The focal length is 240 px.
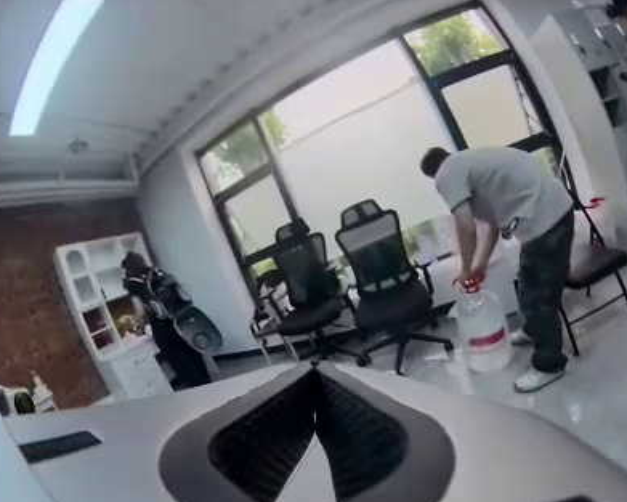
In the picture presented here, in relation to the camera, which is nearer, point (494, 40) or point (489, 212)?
point (489, 212)

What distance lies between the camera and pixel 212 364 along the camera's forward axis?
2292 millimetres

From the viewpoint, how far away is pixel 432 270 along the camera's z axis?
1.77m

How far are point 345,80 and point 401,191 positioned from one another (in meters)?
1.11

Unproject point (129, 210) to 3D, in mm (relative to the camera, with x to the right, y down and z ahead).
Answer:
(-2121, -443, 2396)

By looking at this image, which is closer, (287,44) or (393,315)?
(393,315)

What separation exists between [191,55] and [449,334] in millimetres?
2784

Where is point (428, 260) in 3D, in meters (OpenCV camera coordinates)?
(0.985, 0.088, 1.966)

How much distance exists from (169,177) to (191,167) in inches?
11.24

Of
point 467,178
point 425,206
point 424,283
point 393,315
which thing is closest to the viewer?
point 467,178

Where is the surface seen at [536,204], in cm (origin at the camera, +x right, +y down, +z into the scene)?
(83.9, -16.8, 71.4)

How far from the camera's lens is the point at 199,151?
2418 millimetres

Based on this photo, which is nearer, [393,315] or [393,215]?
[393,315]

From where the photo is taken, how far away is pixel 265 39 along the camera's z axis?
1602 millimetres

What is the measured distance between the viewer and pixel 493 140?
5.247ft

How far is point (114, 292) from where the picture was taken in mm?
1876

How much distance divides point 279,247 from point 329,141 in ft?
3.38

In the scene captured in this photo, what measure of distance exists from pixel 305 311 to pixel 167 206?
1890mm

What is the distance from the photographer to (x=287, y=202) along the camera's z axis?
2.25 meters

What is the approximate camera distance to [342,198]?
2.10 m

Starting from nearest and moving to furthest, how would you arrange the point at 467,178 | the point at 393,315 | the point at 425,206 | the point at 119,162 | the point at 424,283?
the point at 467,178 < the point at 393,315 < the point at 424,283 < the point at 425,206 < the point at 119,162

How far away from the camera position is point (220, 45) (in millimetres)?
1485

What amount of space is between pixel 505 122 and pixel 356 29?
4.676 feet
